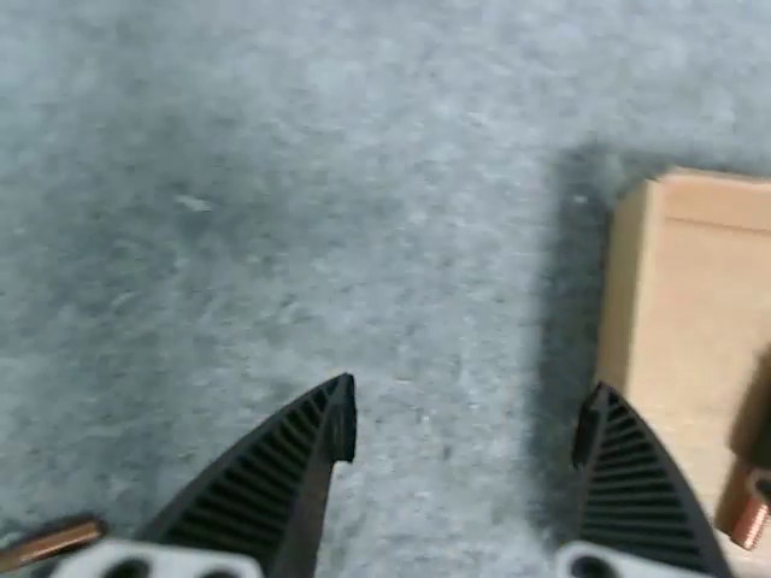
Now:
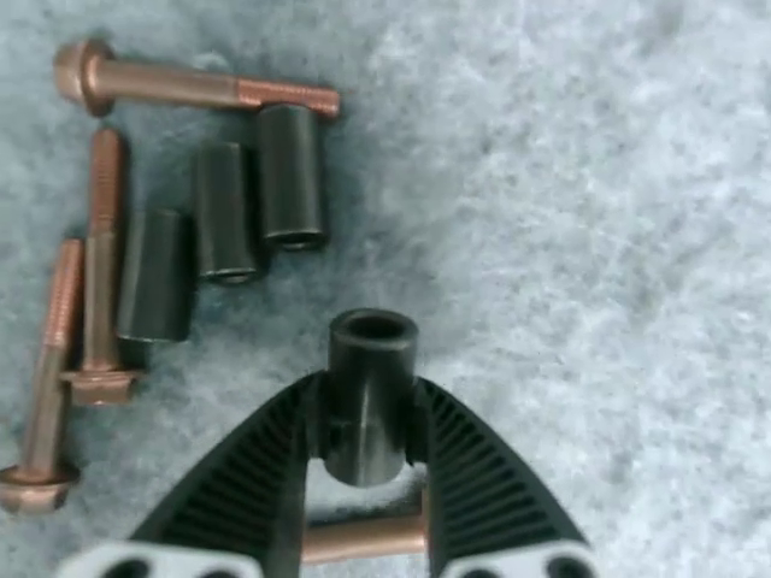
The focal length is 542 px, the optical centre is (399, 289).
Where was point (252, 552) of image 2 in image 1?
on the gripper
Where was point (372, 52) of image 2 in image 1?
[112, 482]
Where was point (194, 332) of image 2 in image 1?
out of view
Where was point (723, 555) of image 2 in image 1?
out of view
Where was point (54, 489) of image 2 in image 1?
out of view
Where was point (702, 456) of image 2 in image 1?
out of view
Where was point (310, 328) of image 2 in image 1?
out of view
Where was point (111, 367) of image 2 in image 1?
out of view
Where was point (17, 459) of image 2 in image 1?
out of view
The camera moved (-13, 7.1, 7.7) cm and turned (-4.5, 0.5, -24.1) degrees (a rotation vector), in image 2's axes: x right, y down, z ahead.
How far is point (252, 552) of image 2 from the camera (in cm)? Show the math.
Match in image 1: it moves with the camera, so can't triangulate
Depth ≈ 7.8 cm
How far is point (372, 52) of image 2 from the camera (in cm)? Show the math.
Match in image 1: (112, 482)
Lens distortion: small
Without the rotation = (112, 482) rotated by (4.5, -0.5, 24.1) degrees = (66, 305)
Shift in x = 66 − 372 = -306 px
Pixels from centre = 66 − 399 = -333 px
Depth = (focal length × move right − pixels from centre × move ahead) ÷ shift = (542 × (-13) − (-333) × 7.7) ÷ (-306) = (-7046 − (-2564.1)) ÷ (-306) = -4481.9 ÷ (-306) = 14.6 cm
